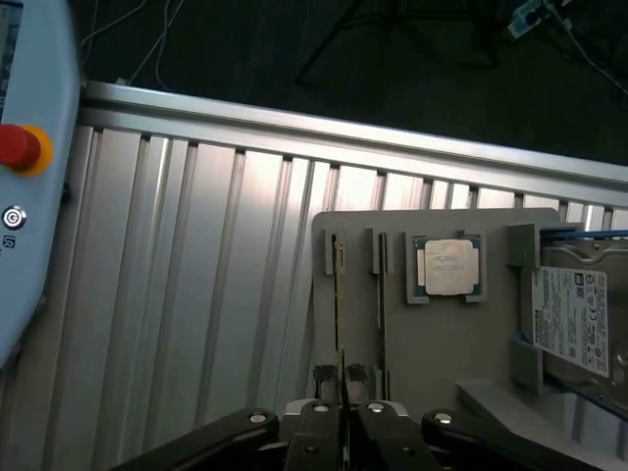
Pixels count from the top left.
Seen from the camera, does reaching the hard drive at pixel (574,298) from its left put the hand between the square silver processor at pixel (447,262) and the hard drive at pixel (574,298)?
Yes.
After a horizontal mirror of the image, is the hard drive at pixel (574,298) found to the left or right of the square silver processor at pixel (447,262)?
Left.
